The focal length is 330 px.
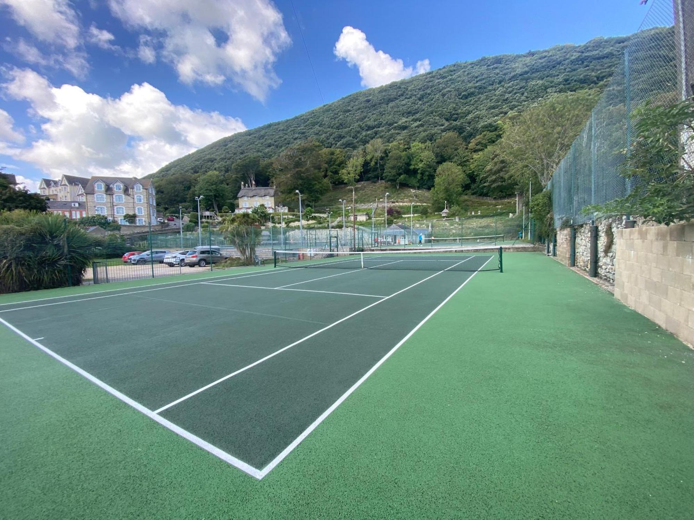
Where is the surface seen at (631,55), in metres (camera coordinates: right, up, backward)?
(6.44, 4.64, -7.54)

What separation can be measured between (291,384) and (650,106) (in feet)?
24.5

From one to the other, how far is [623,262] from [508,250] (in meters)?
21.0

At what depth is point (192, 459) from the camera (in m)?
2.57

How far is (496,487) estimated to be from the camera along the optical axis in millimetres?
2172

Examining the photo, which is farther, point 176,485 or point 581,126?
point 581,126

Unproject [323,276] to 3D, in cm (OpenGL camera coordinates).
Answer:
(-104, -74, -1460)

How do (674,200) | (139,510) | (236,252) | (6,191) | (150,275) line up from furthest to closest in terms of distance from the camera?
(6,191), (236,252), (150,275), (674,200), (139,510)

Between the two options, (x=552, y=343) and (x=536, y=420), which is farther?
(x=552, y=343)

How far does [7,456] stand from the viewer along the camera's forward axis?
2672 mm

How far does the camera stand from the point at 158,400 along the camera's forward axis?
3.58 m

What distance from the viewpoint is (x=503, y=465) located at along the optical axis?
238cm

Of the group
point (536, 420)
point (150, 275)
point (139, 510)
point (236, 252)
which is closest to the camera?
point (139, 510)

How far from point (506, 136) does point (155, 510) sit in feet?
143

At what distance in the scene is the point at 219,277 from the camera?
16.3 meters

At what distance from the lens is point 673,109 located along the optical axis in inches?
162

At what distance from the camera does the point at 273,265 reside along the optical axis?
22.4 m

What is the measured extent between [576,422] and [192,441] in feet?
10.9

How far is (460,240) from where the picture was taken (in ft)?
128

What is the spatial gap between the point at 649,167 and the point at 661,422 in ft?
12.3

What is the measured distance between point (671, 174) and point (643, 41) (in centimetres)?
405

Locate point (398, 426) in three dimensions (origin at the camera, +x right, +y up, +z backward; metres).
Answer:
(0.45, -1.46, -2.92)

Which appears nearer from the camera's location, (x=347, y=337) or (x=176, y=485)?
(x=176, y=485)
